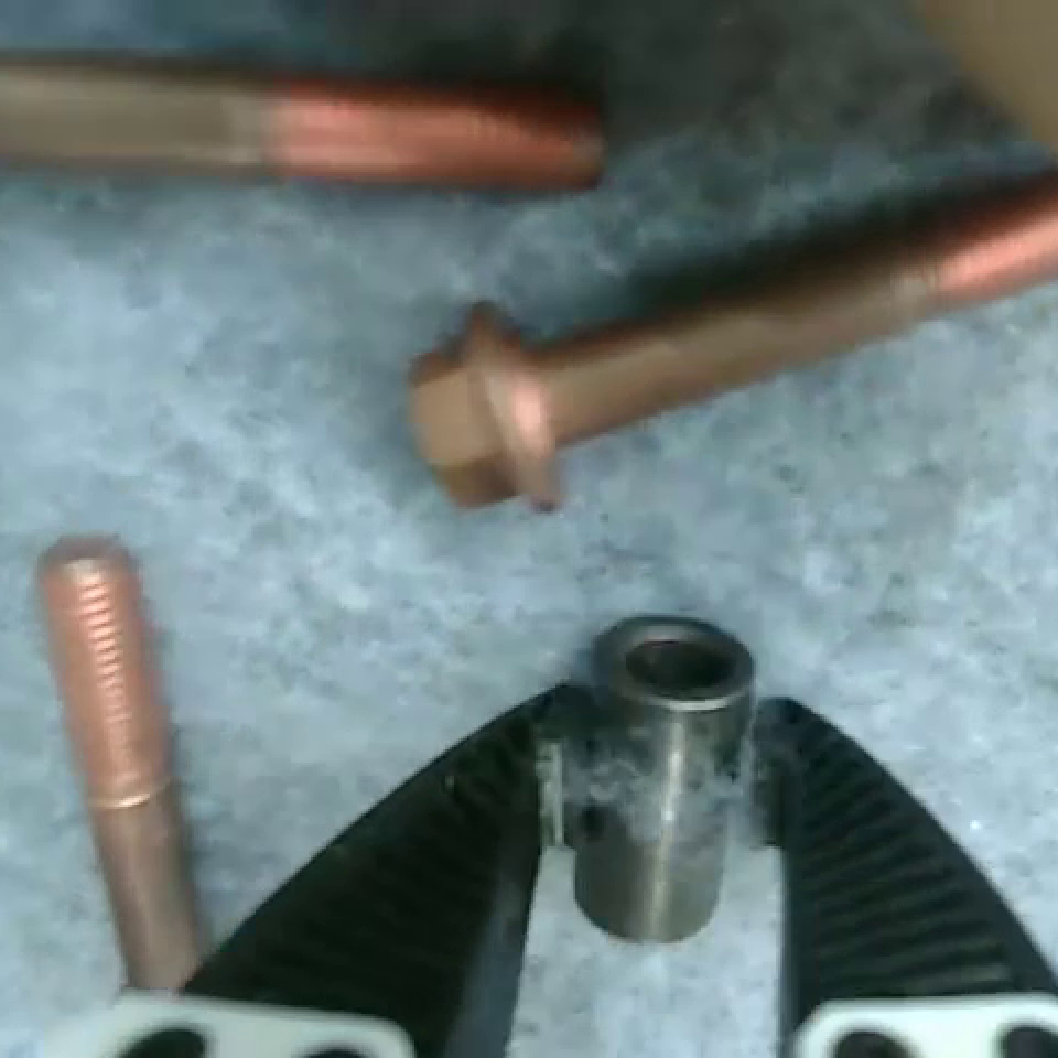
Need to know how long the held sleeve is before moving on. 3.7cm
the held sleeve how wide 2.4cm
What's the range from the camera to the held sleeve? 10.3cm
